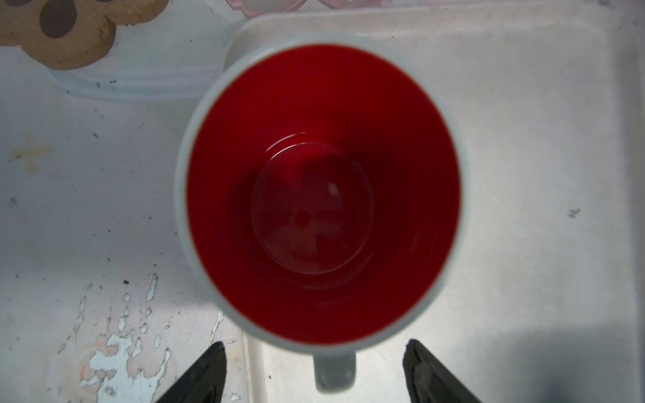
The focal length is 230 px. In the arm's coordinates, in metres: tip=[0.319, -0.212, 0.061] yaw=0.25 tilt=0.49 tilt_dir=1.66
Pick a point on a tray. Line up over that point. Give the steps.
Tray: at (531, 323)
Spot straight below the gripper: (305, 305)
Offset right in the image ≈ 0.152 m
Offset up in the image ≈ -0.015 m
Image right, in the arm's axes = (cos(yaw), sin(yaw)) = (cos(0.25), sin(0.25)) = (0.969, 0.247)
Image up, in the arm's axes = (-sin(yaw), cos(yaw)) = (-0.247, 0.969)
Move = offset right × image right + offset up × image up = 0.152 × (0.969, 0.247) + (-0.015) × (-0.247, 0.969) = (0.151, 0.023) m
Goal = tip + move = (0.319, -0.212) + (0.151, 0.023) = (0.470, -0.189) m
Length of the move = √(0.151² + 0.023²) = 0.153 m
Lined up before moving (within 0.02 m)? 0.153 ≥ 0.02, so no
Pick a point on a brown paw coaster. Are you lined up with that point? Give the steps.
Brown paw coaster: at (63, 31)
Spot straight below the gripper: (305, 305)
Offset right in the image ≈ -0.141 m
Offset up in the image ≈ 0.156 m
Image right, in the arm's axes = (cos(yaw), sin(yaw)) = (cos(0.25), sin(0.25)) = (0.969, 0.247)
Image up, in the arm's axes = (-sin(yaw), cos(yaw)) = (-0.247, 0.969)
Move = offset right × image right + offset up × image up = -0.141 × (0.969, 0.247) + 0.156 × (-0.247, 0.969) = (-0.175, 0.116) m
Goal = tip + move = (0.319, -0.212) + (-0.175, 0.116) = (0.144, -0.096) m
Length of the move = √((-0.175)² + 0.116²) = 0.210 m
Lined up (within 0.02 m)? 0.210 ≥ 0.02, so no
